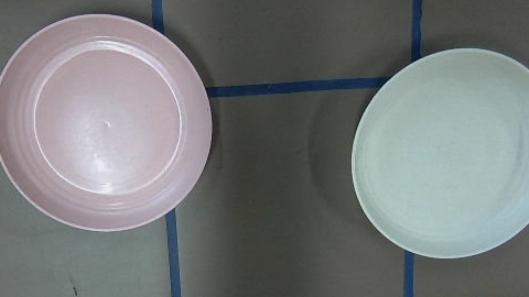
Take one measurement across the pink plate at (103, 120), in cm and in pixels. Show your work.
True size ≈ 20.4 cm
Edge pixels: (101, 15), (101, 230)
Size in the image = 230 - 15 = 215 px
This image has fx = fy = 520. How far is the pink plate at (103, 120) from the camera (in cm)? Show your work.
Depth = focal length · true size / size in the image = 520 · 20.4 / 215 = 49.3 cm
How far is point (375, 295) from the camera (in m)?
0.544
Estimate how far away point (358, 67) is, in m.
0.491
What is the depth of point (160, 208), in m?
0.499
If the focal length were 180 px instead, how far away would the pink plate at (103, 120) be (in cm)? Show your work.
Depth = focal length · true size / size in the image = 180 · 20.4 / 215 = 17.1 cm
